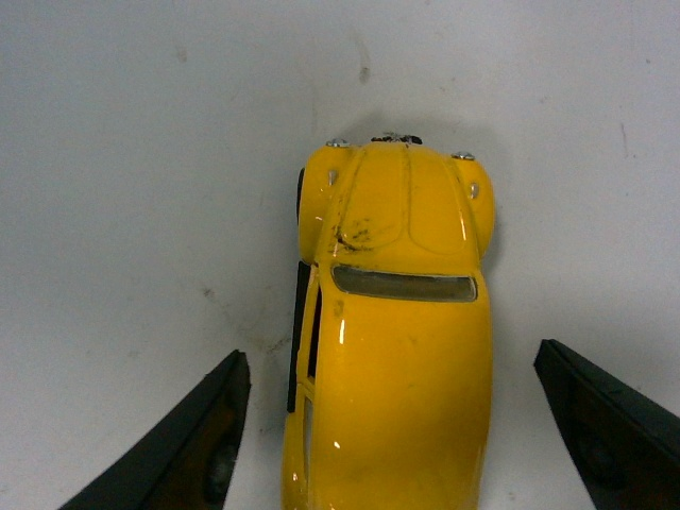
Quick one: depth of the spot at (312, 23)? [cm] Roughly is fine. Reply in plain English. The picture puts the spot at (312, 23) at a depth of 13 cm.
Checking: how far is the spot at (605, 490) from my camera right now? [cm] Roughly is fine. Reply in plain English. The picture puts the spot at (605, 490) at a depth of 8 cm.
How much distance lies between the spot at (425, 454) and the spot at (101, 249), point to point? [cm] Roughly is fine. Reply in plain English. Straight-line distance, the spot at (425, 454) to the spot at (101, 249): 9 cm.
Nearer to camera: the spot at (425, 454), or the spot at (101, 249)? Reply in plain English. Between the spot at (425, 454) and the spot at (101, 249), the one closer to the camera is the spot at (425, 454).
Estimate how far from the lens the spot at (414, 242) is. [cm] Roughly is fine. Reply in plain English. The camera is separated from the spot at (414, 242) by 9 cm.
What's the z-distance of the spot at (580, 269) from the camera? [cm] Roughly is fine. Reply in plain English. The spot at (580, 269) sits 12 cm from the camera.
I want to know how far the spot at (605, 490) is from the spot at (580, 269). [cm] Roughly is fine. Reply in plain English. The distance separating the spot at (605, 490) and the spot at (580, 269) is roughly 6 cm.
What's the depth to the spot at (621, 213)? [cm] Roughly is fine. Reply in plain English. The z-distance from the camera to the spot at (621, 213) is 13 cm.
